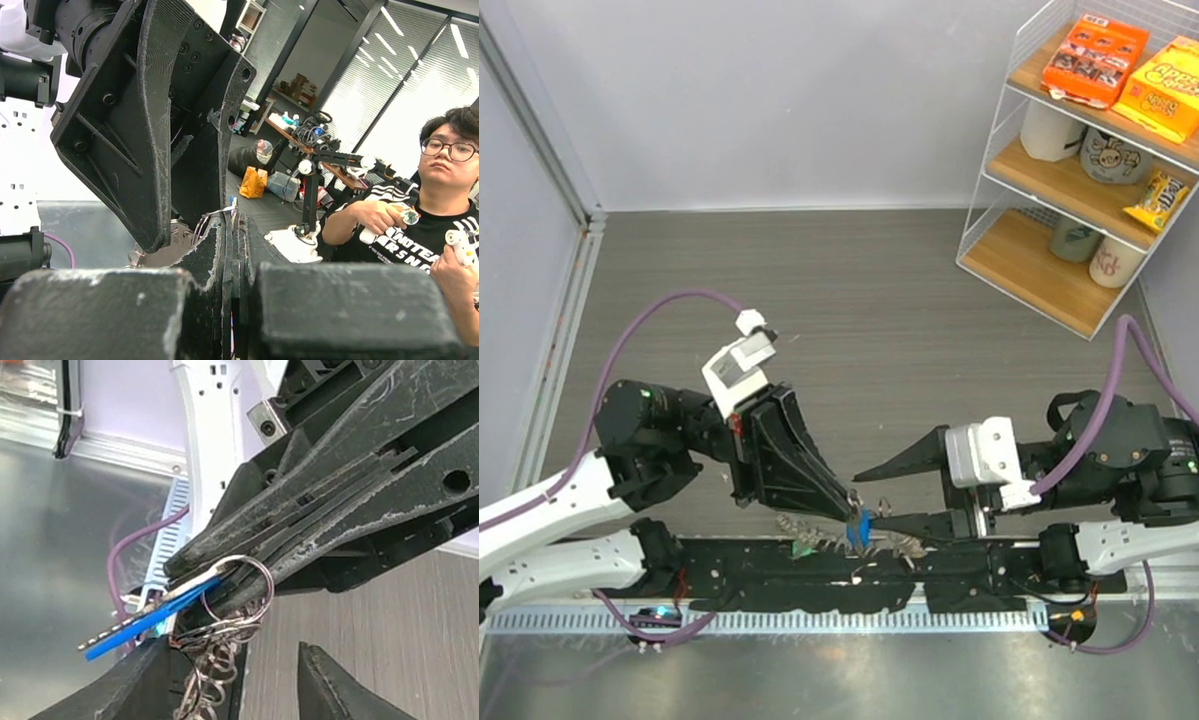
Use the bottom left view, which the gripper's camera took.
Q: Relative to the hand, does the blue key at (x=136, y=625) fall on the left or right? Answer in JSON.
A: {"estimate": "left"}
